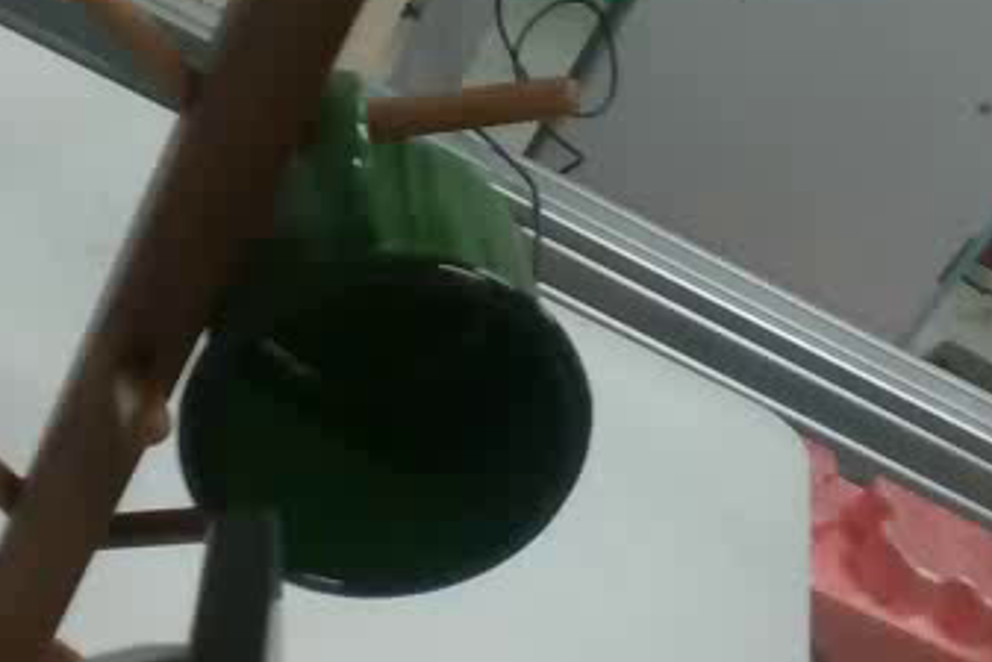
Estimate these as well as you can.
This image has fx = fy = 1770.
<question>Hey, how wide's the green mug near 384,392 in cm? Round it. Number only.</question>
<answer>8</answer>
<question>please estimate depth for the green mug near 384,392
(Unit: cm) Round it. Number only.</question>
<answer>46</answer>
